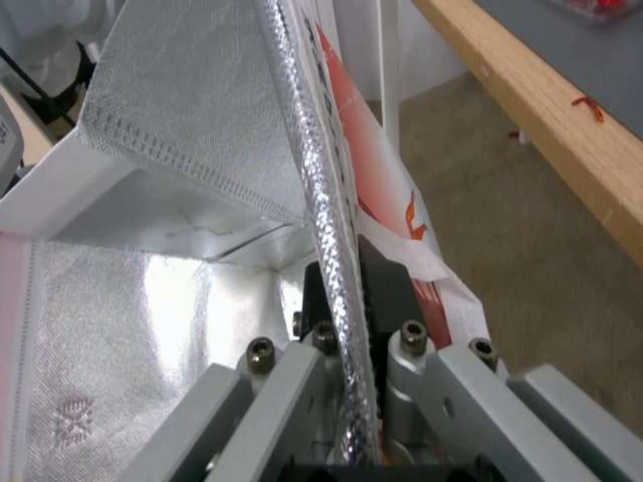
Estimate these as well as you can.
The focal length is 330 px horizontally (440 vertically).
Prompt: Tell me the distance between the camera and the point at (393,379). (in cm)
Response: 9.4 centimetres

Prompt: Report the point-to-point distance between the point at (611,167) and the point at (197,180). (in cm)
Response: 24.9 centimetres

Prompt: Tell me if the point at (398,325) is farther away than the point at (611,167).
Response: no

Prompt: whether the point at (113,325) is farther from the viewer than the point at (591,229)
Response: no

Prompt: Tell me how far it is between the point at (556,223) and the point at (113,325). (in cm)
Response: 115.5 centimetres

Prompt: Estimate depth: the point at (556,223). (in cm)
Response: 98.9 centimetres

